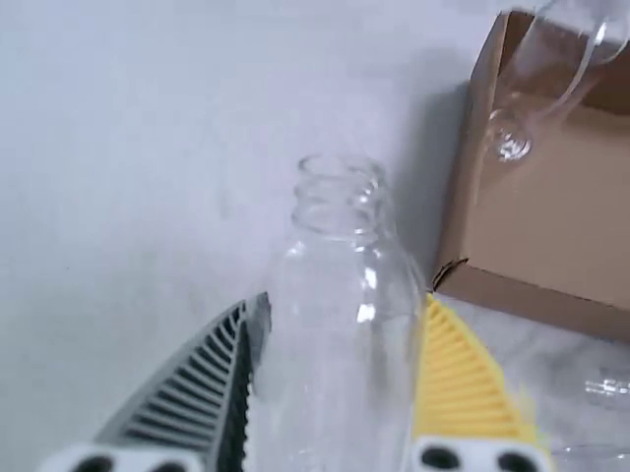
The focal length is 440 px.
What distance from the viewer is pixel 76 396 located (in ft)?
0.73

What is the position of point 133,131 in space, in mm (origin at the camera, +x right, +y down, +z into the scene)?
(-117, -68, 286)

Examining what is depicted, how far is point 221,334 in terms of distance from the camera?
111 mm

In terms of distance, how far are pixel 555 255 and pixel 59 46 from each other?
0.35 m

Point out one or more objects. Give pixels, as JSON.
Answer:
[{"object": "uncapped bottle", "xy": [337, 210]}]

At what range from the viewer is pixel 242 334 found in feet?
0.38

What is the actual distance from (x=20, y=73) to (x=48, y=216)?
0.12m

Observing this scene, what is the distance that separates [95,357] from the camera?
0.760ft

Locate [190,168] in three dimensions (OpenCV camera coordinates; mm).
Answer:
(-78, -43, 277)

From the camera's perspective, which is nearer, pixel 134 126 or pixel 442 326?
pixel 442 326

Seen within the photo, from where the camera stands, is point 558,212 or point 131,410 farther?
point 558,212

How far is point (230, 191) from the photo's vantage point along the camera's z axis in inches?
10.70

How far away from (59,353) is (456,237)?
21.0 centimetres

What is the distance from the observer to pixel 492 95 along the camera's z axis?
22.5cm

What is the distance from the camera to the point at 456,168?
264 millimetres

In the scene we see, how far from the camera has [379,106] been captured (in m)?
0.30

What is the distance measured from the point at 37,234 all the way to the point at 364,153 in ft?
0.66
